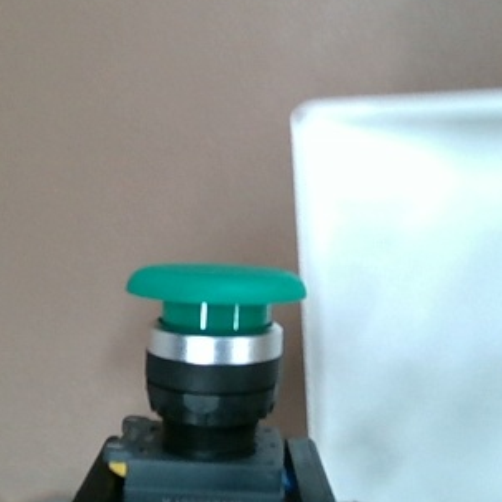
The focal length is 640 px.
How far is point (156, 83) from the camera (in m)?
0.352
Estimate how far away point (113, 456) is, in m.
0.134
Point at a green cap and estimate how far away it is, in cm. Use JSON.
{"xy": [207, 299], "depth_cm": 13.3}
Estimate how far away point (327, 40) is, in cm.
32.9
